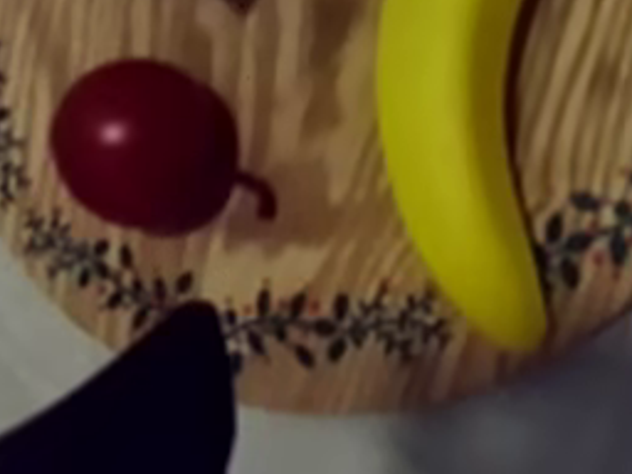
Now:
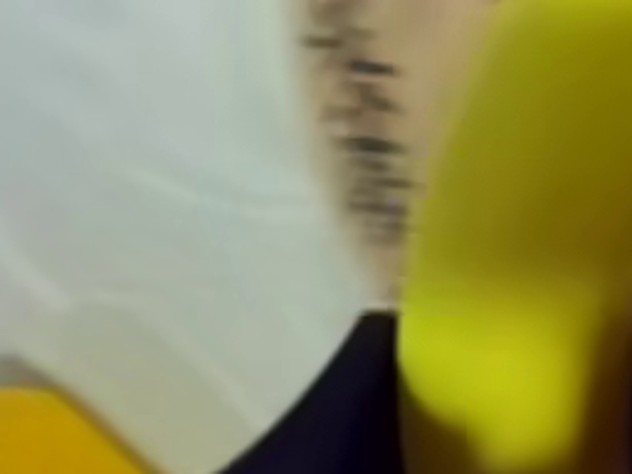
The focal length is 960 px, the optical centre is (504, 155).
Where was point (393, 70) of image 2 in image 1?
[1, 41]
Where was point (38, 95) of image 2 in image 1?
out of view
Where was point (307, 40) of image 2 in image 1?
out of view
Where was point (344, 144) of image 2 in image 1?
out of view
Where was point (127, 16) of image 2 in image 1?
out of view
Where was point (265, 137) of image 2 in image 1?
out of view
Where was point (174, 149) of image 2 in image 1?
out of view
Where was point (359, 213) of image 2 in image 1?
out of view
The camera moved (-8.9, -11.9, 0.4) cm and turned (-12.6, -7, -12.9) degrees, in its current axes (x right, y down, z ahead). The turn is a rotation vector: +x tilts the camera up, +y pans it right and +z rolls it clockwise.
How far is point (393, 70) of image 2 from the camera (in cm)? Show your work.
Same point in image 1: (1, 41)
Lens distortion: too large to triangulate
Depth by eye ≈ 30.9 cm
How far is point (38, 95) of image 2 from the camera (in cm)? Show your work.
Same point in image 1: out of view, so can't triangulate
Depth by eye ≈ 39.7 cm
